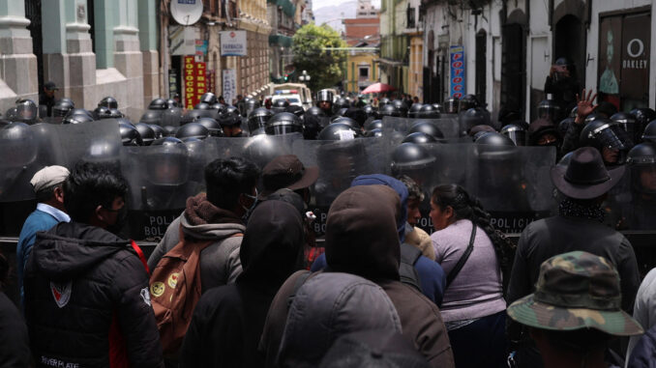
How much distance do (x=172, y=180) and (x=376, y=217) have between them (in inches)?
164

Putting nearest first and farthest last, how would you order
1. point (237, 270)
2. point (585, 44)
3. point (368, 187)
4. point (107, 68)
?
point (368, 187), point (237, 270), point (585, 44), point (107, 68)

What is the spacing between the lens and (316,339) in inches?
95.2

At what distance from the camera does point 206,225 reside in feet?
13.4

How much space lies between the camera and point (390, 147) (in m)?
7.22

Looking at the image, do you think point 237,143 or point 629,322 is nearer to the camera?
point 629,322

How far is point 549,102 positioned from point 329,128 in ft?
10.5

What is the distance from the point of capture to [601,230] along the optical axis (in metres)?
4.10

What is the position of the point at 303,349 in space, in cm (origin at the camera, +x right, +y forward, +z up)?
(-7, 244, -46)

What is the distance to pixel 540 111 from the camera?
11195 mm

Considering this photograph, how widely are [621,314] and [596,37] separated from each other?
12.5 meters

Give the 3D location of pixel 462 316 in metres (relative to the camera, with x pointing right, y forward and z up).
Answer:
(0.68, 4.46, -0.67)

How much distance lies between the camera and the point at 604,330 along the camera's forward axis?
7.92 feet

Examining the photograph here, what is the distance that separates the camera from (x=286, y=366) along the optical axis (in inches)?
98.0

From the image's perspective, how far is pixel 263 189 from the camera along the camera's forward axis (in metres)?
5.29

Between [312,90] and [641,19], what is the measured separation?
64.0 meters

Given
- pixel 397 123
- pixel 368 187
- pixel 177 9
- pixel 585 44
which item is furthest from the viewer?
pixel 177 9

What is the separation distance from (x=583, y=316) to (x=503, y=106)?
1904cm

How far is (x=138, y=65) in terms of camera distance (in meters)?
23.7

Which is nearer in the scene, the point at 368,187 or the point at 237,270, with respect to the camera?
the point at 368,187

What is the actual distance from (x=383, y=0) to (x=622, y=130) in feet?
203

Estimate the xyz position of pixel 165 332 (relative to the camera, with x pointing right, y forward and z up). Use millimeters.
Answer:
(-740, 4043, -681)

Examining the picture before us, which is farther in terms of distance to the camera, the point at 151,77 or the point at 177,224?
the point at 151,77
